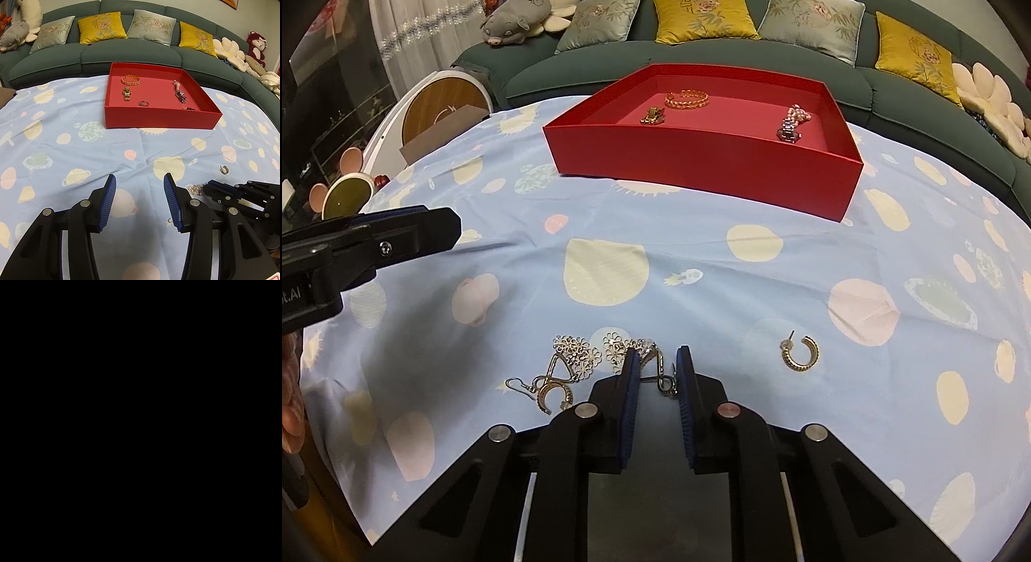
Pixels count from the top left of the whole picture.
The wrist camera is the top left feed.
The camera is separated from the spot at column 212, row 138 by 10.2 inches.
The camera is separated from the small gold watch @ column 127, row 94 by 12.2 inches.
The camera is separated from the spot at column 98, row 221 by 2.5 inches.
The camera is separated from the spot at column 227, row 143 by 10.0 inches.
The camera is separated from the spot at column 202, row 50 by 38.3 inches.
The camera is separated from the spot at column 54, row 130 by 8.7 inches.
